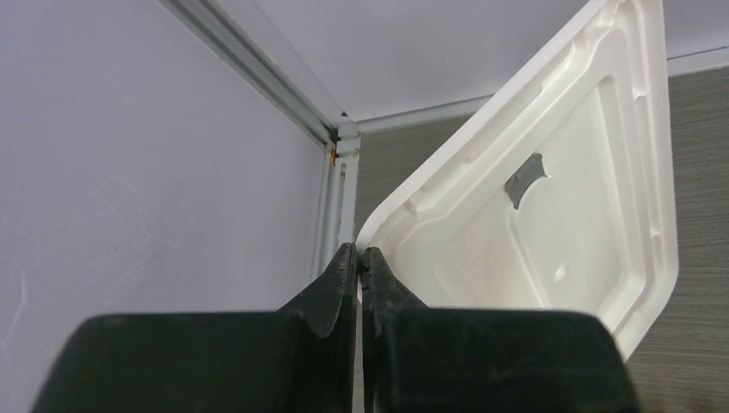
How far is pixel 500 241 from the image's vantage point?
0.173m

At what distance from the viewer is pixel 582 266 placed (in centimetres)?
20.4

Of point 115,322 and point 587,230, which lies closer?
point 115,322

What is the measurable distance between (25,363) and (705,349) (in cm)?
51.7

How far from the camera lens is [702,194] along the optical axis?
347mm

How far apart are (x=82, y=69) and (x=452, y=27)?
344 millimetres

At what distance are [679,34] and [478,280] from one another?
0.401 meters

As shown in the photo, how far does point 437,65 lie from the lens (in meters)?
0.450

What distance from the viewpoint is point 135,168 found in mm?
318

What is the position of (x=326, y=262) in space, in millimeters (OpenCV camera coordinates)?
(-53, 75, 519)

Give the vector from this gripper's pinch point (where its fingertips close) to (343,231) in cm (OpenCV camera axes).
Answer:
(-2.6, 1.2, 35.7)

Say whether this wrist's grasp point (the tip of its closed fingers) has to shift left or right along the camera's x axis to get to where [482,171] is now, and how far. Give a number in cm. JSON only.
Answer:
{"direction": "right", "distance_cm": 5.1}

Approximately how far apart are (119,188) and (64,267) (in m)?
0.072

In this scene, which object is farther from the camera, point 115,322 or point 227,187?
point 227,187

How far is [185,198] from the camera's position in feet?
1.190

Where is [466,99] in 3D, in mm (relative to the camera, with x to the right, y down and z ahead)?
(137, -147, 498)

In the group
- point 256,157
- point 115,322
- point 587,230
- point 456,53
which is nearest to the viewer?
point 115,322

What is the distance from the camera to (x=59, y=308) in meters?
0.261

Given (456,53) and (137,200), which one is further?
(456,53)

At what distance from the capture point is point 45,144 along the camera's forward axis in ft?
0.853

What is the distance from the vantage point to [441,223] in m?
0.152

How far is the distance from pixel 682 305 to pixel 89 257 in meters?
0.498

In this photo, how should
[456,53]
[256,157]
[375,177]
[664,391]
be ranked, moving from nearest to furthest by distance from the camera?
[664,391]
[456,53]
[256,157]
[375,177]

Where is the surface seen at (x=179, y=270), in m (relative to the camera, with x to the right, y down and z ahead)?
(-0.175, 0.058, 0.351)

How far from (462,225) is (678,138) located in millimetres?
356

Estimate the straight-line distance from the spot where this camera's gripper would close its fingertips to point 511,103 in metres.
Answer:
0.088

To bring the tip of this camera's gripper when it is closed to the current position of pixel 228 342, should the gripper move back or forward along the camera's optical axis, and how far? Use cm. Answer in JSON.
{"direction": "back", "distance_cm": 11.6}
